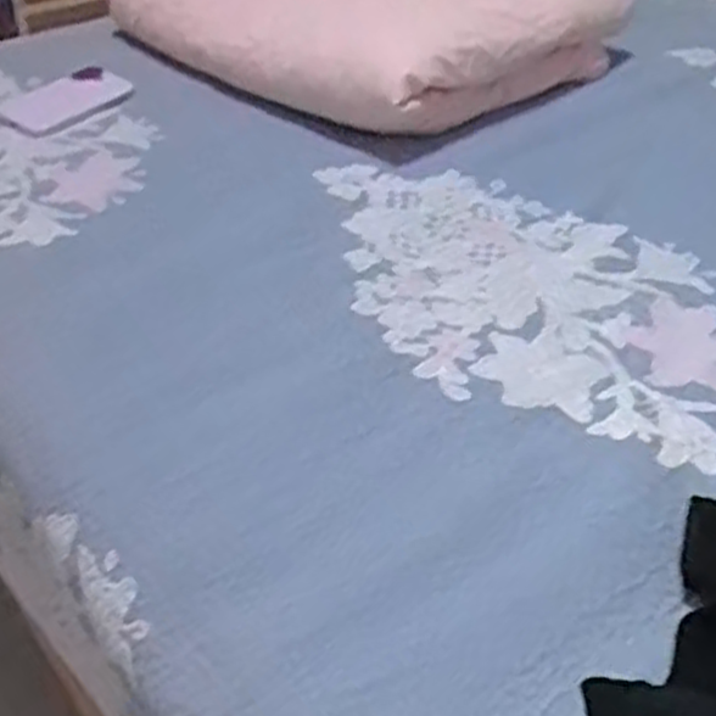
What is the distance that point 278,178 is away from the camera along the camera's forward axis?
90.5 centimetres

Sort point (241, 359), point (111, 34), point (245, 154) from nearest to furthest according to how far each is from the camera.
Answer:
point (241, 359)
point (245, 154)
point (111, 34)

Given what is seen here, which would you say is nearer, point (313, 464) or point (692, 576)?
point (692, 576)

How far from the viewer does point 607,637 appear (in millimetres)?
508

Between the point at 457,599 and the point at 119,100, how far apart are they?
0.689 m

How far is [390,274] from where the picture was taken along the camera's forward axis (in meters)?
0.794

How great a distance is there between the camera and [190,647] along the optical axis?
1.726 feet

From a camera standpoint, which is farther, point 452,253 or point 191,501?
point 452,253

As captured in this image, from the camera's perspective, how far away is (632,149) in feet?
3.132

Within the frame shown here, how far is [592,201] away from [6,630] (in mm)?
1017

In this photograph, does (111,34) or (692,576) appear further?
(111,34)

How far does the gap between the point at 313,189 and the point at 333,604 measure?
467 mm

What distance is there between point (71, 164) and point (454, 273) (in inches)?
14.85

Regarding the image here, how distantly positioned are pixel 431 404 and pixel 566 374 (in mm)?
106

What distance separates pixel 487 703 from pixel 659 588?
126mm

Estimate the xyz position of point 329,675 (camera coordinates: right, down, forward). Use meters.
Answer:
(-0.015, 0.167, 0.505)

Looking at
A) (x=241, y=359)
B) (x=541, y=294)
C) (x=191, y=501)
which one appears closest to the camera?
(x=191, y=501)

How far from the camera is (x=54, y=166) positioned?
88.4cm

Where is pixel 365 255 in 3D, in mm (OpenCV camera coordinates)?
(7, -88, 807)

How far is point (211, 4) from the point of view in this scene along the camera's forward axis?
96.5 cm

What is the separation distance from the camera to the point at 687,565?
0.547 meters

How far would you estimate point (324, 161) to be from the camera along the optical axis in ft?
3.104

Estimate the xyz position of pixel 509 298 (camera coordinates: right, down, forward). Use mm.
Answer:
(122, -48, 771)
